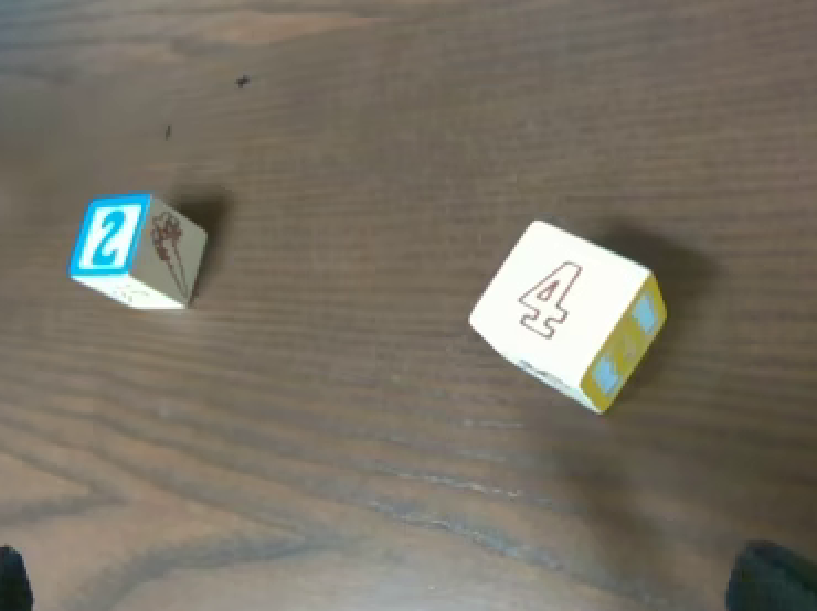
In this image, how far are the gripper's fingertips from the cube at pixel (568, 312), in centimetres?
8.6 cm.
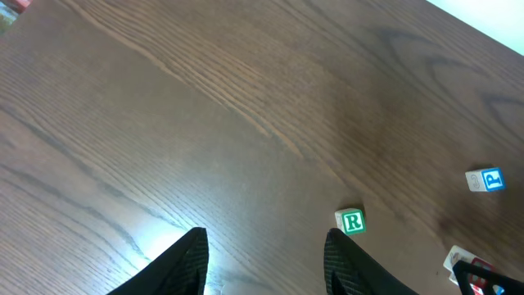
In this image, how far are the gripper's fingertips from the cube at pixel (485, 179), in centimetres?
42.6 cm.
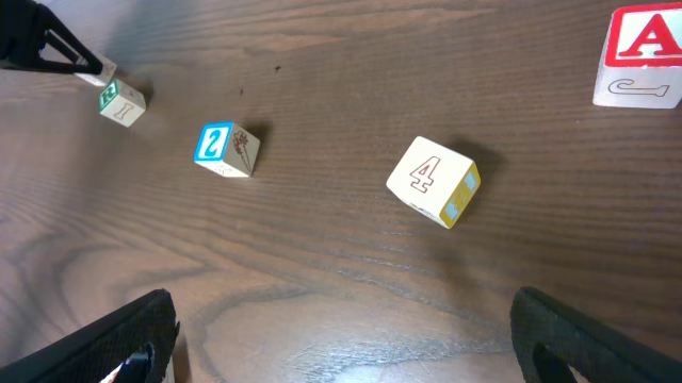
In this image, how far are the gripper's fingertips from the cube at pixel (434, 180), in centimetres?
8.6 cm.
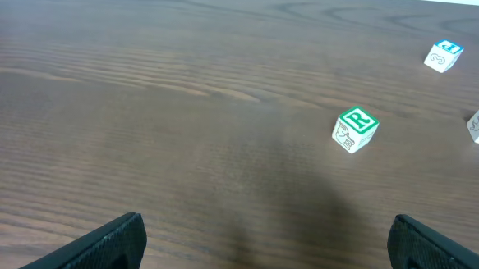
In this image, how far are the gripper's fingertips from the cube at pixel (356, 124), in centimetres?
19.0 cm.
